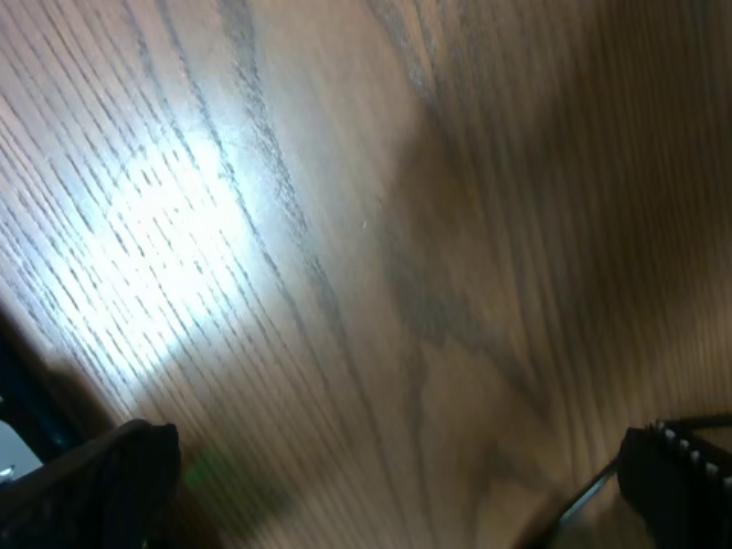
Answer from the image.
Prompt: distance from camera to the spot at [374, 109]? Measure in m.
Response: Approx. 0.189 m

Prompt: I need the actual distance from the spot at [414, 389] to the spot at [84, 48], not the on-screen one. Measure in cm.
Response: Approx. 18.9 cm

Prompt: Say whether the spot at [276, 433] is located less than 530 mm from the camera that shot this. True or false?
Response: True

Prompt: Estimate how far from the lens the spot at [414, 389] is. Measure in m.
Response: Approx. 0.231 m

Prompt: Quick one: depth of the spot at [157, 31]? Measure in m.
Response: Approx. 0.181 m

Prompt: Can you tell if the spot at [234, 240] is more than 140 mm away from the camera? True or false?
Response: True

